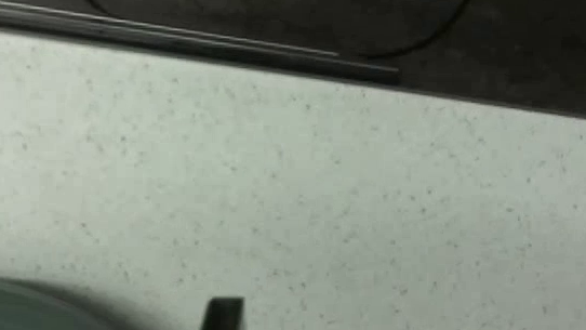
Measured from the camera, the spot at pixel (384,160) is 37cm away.
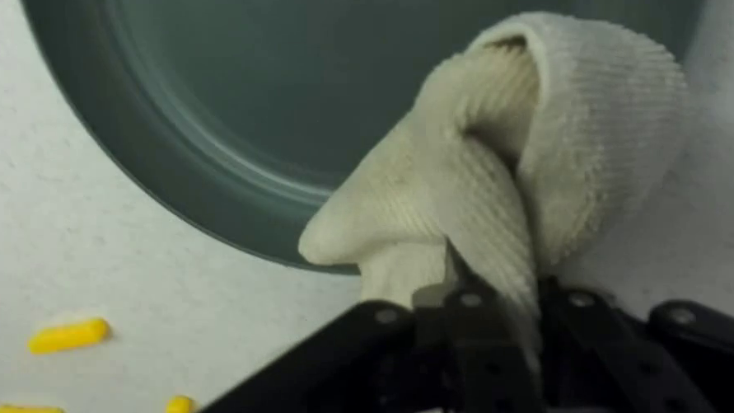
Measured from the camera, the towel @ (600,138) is 14cm away.
